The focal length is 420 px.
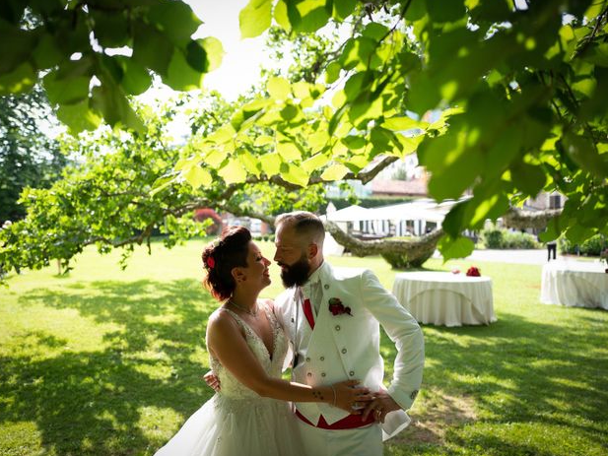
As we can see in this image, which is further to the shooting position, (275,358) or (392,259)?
(392,259)

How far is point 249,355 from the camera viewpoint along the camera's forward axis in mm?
2406

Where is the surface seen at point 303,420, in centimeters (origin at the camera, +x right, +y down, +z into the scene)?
(-1, 115, 256)

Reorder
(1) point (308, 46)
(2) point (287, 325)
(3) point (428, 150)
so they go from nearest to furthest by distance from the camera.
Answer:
(3) point (428, 150) → (2) point (287, 325) → (1) point (308, 46)

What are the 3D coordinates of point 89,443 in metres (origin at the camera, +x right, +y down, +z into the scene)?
(-2.37, 2.38, 4.67)

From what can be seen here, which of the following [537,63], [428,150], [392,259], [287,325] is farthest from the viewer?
[392,259]

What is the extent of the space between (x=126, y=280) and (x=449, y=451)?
15.0m

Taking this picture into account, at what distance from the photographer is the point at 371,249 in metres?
6.80

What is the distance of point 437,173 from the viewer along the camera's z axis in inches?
26.0

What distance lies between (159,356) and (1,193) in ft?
81.7

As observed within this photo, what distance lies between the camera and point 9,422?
5.16 metres

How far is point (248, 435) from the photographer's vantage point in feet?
8.55

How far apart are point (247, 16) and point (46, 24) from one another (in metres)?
0.63

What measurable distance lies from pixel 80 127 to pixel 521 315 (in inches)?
477

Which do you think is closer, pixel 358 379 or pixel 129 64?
pixel 129 64

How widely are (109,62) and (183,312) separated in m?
11.0

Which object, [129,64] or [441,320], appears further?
[441,320]

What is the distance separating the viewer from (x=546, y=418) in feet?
17.5

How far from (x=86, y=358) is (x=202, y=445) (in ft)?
19.7

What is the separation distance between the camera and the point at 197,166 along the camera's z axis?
2.13 meters

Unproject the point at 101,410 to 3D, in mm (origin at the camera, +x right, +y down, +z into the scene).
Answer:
(-2642, 2383, 5547)

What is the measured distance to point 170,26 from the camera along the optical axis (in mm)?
1135

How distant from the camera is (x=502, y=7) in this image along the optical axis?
942mm
